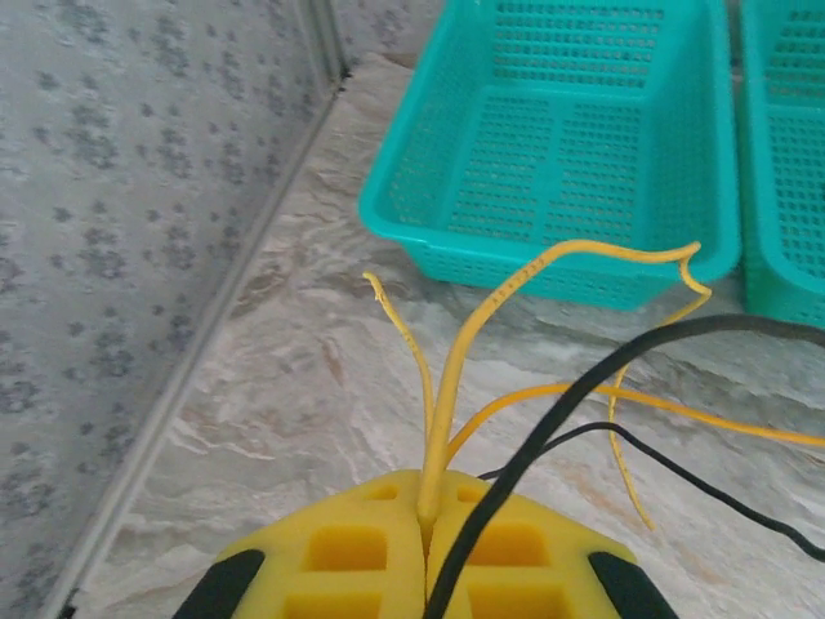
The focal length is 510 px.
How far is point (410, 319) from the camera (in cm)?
44.5
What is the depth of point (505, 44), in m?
0.556
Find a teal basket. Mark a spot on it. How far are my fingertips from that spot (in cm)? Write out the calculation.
Where the fingertips would meet: at (425, 500), depth ≈ 9.3 cm
Teal basket: at (557, 121), depth ≈ 55.2 cm
Forward = object depth − fingertip depth = 55.2 − 9.3 = 45.9 cm
Right of the fingertips ≈ 15.1 cm
Down from the fingertips ≈ -24.2 cm
Distance = √(forward² + right² + down²) = √(45.9² + 15.1² + (-24.2)²) = 54.0 cm
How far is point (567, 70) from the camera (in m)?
0.558
